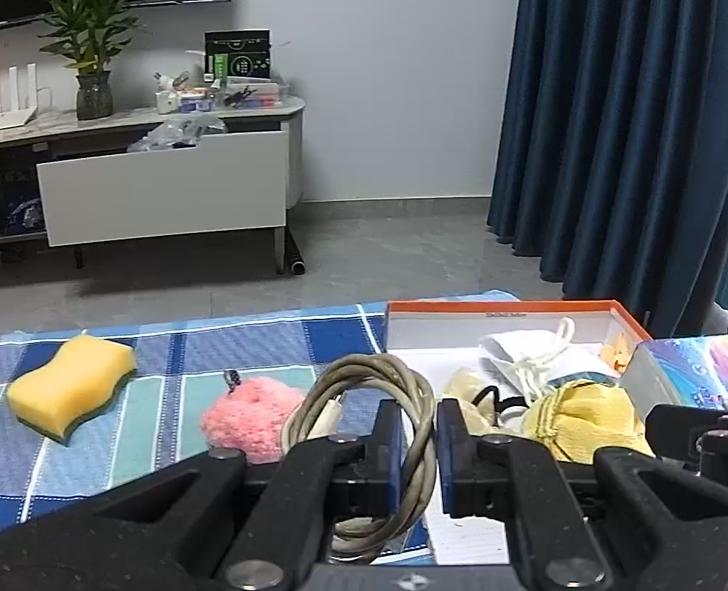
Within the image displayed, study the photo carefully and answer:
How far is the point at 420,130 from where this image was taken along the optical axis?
1753 mm

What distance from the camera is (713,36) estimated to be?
0.843 metres

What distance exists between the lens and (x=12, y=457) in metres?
0.341

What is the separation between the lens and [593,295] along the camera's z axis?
131.5 centimetres

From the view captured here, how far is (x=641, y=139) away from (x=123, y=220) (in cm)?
121.0

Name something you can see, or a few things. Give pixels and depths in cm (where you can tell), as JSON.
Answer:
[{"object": "checked blue cloth", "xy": [164, 360], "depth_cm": 47.3}, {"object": "coiled grey cable", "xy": [365, 411]}]

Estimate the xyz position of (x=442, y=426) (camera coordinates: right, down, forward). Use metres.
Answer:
(0.018, 0.031, 0.124)

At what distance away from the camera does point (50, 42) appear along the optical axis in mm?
1274

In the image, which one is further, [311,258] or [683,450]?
[311,258]

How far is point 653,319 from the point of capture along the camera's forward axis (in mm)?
1174

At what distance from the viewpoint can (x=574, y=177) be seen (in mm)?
1358

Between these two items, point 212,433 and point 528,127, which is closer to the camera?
point 212,433

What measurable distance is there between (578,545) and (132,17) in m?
1.679

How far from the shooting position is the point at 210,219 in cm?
124.4

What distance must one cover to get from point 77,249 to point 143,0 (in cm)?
73.7

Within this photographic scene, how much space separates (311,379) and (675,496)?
0.394 metres

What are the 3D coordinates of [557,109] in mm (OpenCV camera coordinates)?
(541, -531, 1413)

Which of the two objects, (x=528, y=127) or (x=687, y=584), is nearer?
(x=687, y=584)
